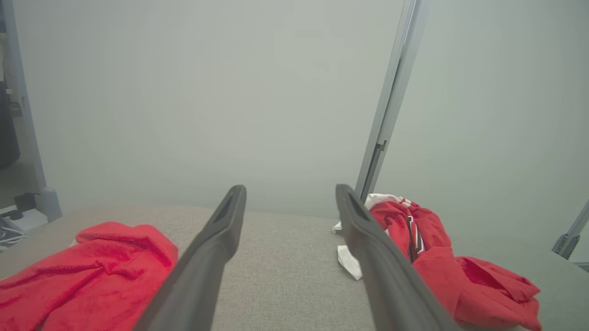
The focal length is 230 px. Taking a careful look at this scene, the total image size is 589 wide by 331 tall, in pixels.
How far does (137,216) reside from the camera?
0.389 metres

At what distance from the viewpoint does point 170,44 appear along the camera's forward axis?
0.547m

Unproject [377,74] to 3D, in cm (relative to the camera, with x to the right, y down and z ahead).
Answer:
(23.0, -27.9, 62.5)

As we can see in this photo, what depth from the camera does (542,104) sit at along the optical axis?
694 mm

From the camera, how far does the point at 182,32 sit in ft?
1.775

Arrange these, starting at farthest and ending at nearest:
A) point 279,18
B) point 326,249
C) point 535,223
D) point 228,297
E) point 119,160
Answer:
1. point 535,223
2. point 119,160
3. point 279,18
4. point 326,249
5. point 228,297

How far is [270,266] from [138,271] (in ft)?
0.498

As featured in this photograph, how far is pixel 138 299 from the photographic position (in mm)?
190

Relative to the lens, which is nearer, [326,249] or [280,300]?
[280,300]

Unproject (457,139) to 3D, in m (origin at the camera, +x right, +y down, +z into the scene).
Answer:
(0.525, -0.114, 0.719)

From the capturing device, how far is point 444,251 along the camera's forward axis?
0.282 metres

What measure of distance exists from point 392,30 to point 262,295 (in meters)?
0.682

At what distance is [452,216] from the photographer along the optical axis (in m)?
0.830

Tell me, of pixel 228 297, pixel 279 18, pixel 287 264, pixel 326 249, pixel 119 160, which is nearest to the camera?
pixel 228 297

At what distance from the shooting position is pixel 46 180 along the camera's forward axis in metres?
0.633

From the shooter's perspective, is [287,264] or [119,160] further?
[119,160]

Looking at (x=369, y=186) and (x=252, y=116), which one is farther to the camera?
(x=369, y=186)

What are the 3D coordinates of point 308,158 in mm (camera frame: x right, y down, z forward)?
(43, -52, 694)

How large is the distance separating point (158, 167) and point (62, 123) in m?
0.265

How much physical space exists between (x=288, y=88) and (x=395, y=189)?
0.484 m

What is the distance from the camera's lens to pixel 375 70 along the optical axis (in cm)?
62.0

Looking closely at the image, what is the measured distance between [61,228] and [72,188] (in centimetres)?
42.6

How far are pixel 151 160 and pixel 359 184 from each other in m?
0.633
